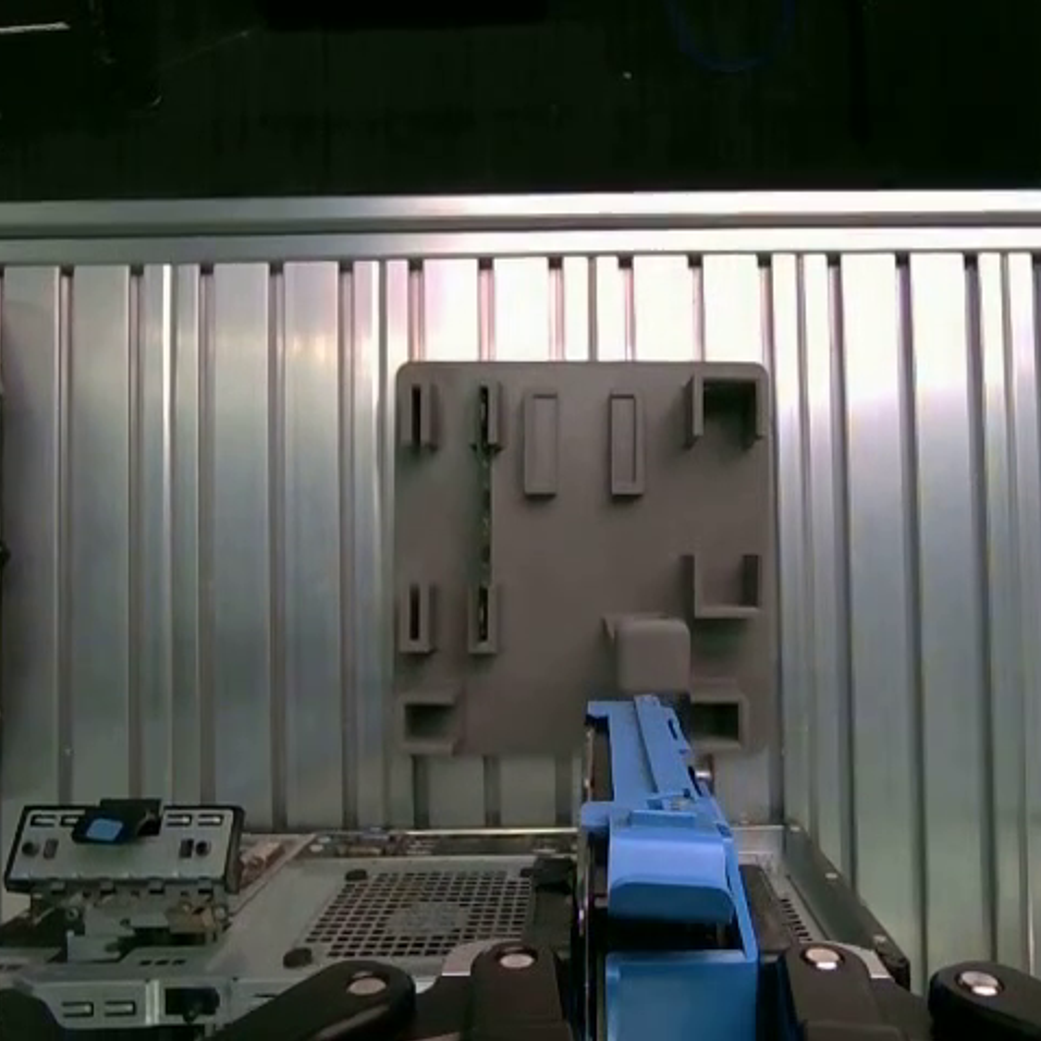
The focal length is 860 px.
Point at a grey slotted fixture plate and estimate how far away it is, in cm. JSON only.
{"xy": [621, 478], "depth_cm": 46.8}
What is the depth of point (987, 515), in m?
0.490
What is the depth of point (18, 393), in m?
0.482
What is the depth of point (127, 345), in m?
0.483
